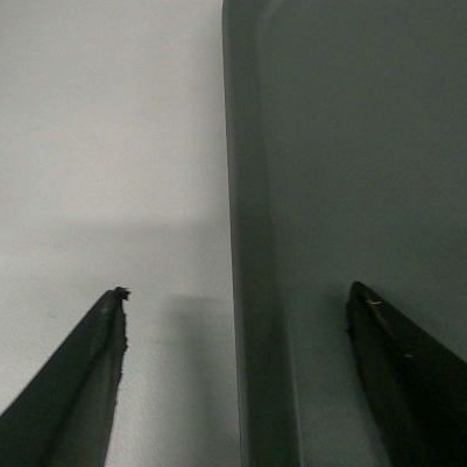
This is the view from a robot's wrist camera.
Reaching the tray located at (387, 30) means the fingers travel 51 mm right, 41 mm up and 73 mm forward.
